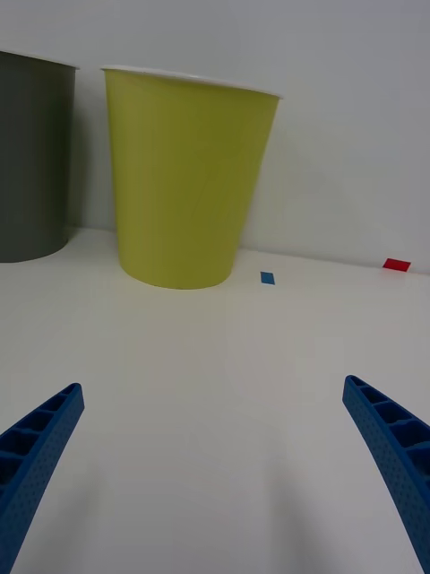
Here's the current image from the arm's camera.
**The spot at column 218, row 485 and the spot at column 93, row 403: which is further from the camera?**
the spot at column 93, row 403

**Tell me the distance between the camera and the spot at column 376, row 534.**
about 0.204 m

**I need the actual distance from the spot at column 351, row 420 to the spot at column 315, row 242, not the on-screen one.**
about 0.368 m

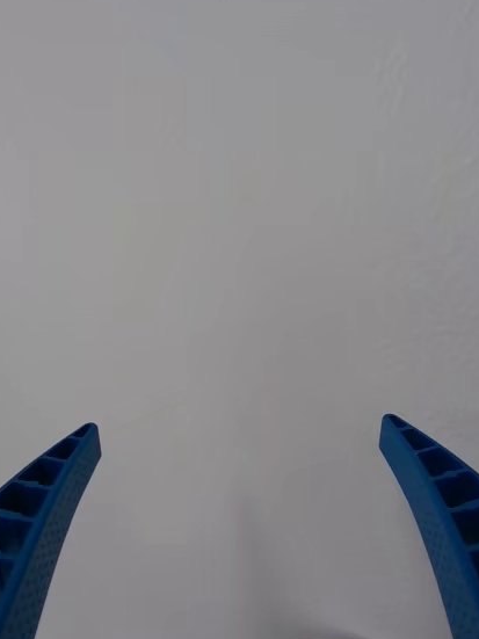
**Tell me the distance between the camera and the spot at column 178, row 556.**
about 0.241 m

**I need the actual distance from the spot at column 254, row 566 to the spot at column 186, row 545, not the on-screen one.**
about 0.038 m

